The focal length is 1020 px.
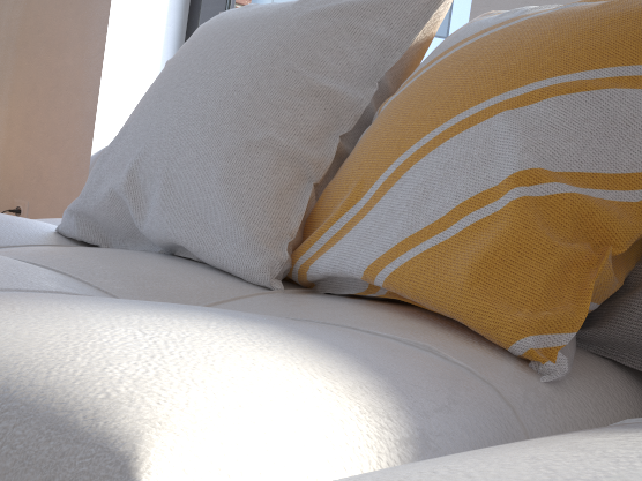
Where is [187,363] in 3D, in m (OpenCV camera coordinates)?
(-0.08, 0.07, 0.59)

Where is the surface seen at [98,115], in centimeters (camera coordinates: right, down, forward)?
(-71, -40, 325)

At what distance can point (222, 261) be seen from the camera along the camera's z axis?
119cm

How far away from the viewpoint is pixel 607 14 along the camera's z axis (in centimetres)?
104

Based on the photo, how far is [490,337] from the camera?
2.89 ft

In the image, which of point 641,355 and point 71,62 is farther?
point 71,62

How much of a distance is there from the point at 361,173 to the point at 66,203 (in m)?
2.35

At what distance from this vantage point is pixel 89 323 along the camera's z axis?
0.66 m

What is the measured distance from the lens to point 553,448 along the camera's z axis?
20.3 inches

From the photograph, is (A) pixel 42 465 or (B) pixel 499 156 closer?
(A) pixel 42 465

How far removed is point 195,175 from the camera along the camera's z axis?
4.07ft

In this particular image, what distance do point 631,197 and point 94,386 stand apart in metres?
0.60

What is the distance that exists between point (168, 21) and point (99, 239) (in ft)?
7.00

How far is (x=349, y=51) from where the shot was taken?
1.27m

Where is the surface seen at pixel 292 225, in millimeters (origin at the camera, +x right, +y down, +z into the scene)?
(-33, -17, 1187)

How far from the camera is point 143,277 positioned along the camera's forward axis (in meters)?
1.12

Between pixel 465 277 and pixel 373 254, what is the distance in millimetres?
137

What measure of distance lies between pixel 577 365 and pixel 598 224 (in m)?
0.13

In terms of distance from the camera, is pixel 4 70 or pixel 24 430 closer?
pixel 24 430

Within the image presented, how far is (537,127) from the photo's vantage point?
0.97 metres

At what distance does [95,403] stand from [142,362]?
6cm

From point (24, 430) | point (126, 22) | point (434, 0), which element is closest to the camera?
point (24, 430)

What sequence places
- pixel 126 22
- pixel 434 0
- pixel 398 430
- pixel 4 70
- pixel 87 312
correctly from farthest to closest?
pixel 4 70 → pixel 126 22 → pixel 434 0 → pixel 87 312 → pixel 398 430
